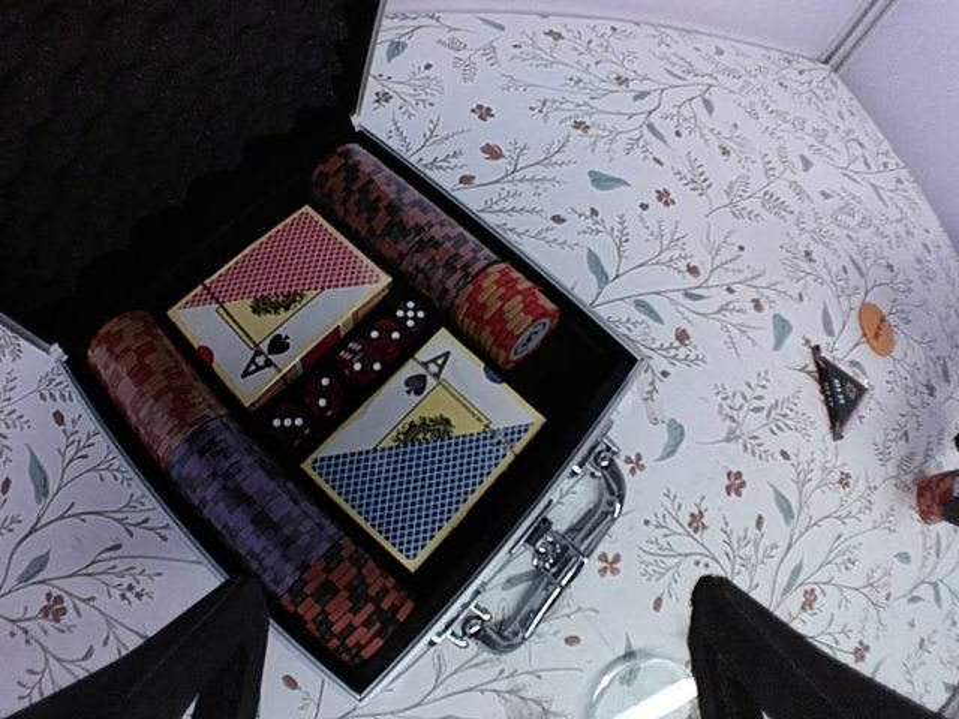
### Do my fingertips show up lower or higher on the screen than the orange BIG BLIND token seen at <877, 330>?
In the picture, the fingertips appear lower than the orange BIG BLIND token seen at <877, 330>.

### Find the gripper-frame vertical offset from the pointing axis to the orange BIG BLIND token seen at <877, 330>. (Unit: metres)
The gripper should go 0.042 metres down.

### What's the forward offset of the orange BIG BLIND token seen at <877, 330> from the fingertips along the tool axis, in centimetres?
25.4 centimetres from the fingertips.

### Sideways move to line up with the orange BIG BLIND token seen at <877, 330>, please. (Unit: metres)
Best guess: 0.337 metres right.

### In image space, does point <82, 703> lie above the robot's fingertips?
No.

